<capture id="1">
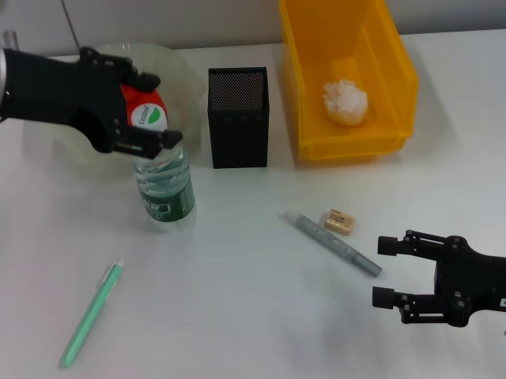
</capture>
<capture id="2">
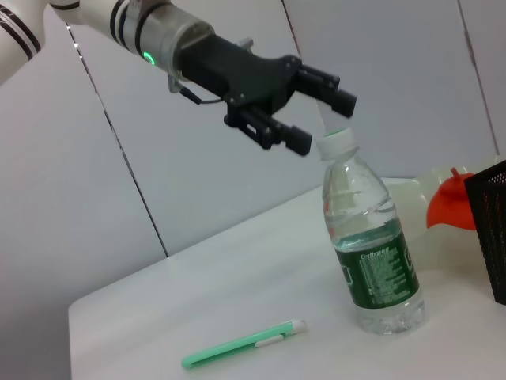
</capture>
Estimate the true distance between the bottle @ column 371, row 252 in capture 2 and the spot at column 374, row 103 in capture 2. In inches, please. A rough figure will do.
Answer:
20
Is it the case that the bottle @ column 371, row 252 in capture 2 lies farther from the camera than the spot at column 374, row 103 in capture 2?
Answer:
No
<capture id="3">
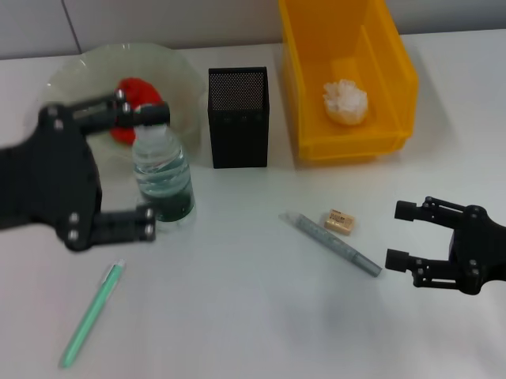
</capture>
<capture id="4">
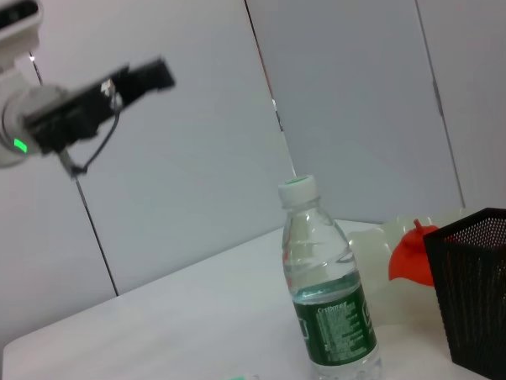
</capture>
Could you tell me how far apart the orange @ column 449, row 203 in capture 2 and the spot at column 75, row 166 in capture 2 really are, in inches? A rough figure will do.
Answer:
25
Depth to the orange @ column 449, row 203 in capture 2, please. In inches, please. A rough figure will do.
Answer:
20
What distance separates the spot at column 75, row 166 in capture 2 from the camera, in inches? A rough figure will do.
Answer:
33
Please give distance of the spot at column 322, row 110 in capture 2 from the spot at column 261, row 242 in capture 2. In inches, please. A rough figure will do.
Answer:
14
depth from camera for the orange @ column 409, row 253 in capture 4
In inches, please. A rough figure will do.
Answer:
21
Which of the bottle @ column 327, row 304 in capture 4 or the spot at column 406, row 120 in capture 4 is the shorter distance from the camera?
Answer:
bottle @ column 327, row 304 in capture 4
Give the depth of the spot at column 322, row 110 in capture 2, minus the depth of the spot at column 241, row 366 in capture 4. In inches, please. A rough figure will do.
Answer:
19
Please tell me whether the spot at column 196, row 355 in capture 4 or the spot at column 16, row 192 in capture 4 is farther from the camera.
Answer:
spot at column 16, row 192 in capture 4
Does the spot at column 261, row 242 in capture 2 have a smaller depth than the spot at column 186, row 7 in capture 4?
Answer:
Yes
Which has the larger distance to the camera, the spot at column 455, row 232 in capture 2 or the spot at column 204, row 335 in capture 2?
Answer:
spot at column 204, row 335 in capture 2
